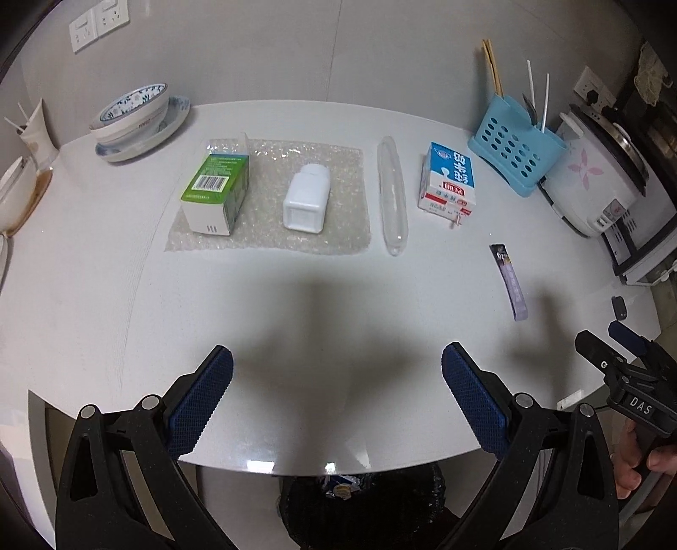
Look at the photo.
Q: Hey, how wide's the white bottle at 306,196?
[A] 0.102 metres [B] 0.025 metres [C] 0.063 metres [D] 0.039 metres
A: D
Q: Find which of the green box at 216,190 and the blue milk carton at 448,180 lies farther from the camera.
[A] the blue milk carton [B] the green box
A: A
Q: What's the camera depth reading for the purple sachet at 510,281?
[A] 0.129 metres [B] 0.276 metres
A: B
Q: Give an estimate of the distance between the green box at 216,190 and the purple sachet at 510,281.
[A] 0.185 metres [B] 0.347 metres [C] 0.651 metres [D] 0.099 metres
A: B
